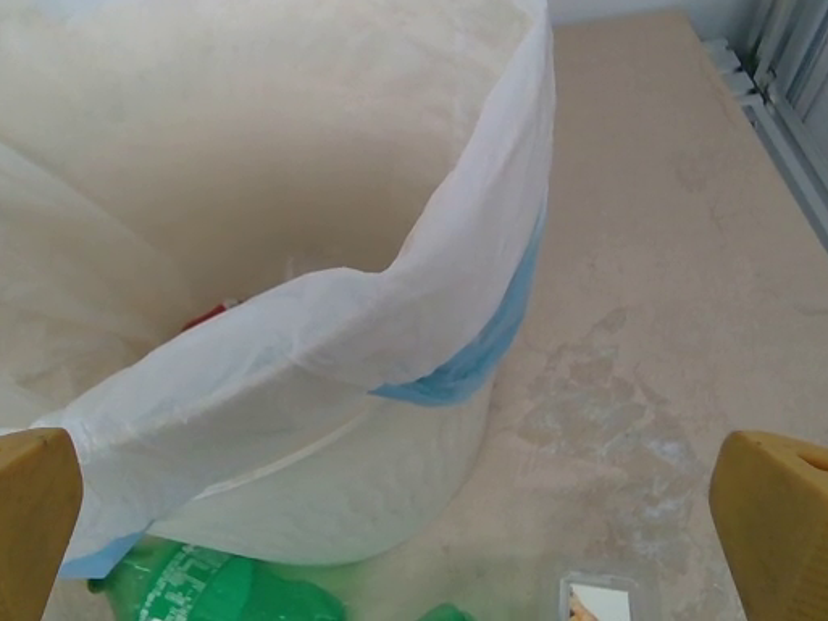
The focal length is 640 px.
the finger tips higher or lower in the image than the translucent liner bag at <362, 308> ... lower
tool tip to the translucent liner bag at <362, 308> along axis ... 1.6 in
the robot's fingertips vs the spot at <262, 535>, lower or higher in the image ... higher
